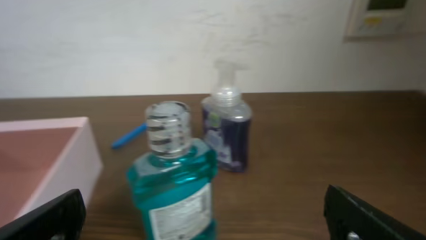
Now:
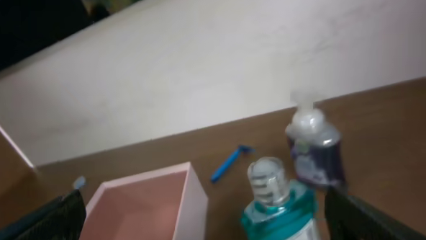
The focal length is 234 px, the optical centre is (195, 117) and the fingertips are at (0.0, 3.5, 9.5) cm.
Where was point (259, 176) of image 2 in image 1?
[159, 116]
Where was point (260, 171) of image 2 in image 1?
[161, 112]
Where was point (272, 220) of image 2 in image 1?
[164, 175]
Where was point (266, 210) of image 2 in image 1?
[160, 163]
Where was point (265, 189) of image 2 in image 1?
[163, 132]
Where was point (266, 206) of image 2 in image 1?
[160, 159]
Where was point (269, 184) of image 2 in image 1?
[168, 126]
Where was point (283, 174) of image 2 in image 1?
[187, 119]
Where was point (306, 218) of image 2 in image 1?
[202, 182]
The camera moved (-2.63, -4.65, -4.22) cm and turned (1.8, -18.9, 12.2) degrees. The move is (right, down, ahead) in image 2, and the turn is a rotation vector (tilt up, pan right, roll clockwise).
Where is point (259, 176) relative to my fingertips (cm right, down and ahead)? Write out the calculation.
Match in image 1: (159, 116)
Lens distortion: small
Corrected for the turn = (159, 116) rotated by (-1.8, 18.9, -12.2) degrees = (238, 123)
Shift in y = 123 − 176 = -53 px
Pixels from centre = 123 − 117 = 6 px
Depth = (focal length × move down − pixels from centre × move ahead) / shift = (234 × (-4.65) − 6 × (-4.22)) / (-53) = (-1088.1 − (-25.32)) / (-53) = -1062.78 / (-53) = 20.1 cm
Right of the camera = (x − centre x) × depth / focal length = (259 − 195) × 20.1 / 234 = 5.5 cm
Down from the camera = (y − centre y) × depth / focal length = (176 − 117) × 20.1 / 234 = 5.1 cm
From the fingertips = (right, down, depth) − fingertips = (5.5, 5.1, 20.1) − (0.0, 3.5, 9.5) = (5.5, 1.6, 10.6) cm
Between the fingers? no
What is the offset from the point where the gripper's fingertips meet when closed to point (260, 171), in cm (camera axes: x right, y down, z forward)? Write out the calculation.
Match in image 1: (161, 112)
Lens distortion: small
Corrected for the turn = (161, 112) rotated by (-1.8, 18.9, -12.2) degrees = (239, 118)
Shift in y = 118 − 171 = -53 px
Pixels from centre = 118 − 117 = 1 px
Depth = (focal length × move down − pixels from centre × move ahead) / shift = (234 × (-4.65) − 1 × (-4.22)) / (-53) = (-1088.1 − (-4.22)) / (-53) = -1083.88 / (-53) = 20.5 cm
Right of the camera = (x − centre x) × depth / focal length = (260 − 195) × 20.5 / 234 = 5.7 cm
Down from the camera = (y − centre y) × depth / focal length = (171 − 117) × 20.5 / 234 = 4.7 cm
From the fingertips = (right, down, depth) − fingertips = (5.7, 4.7, 20.5) − (0.0, 3.5, 9.5) = (5.7, 1.2, 11.0) cm
Between the fingers? no
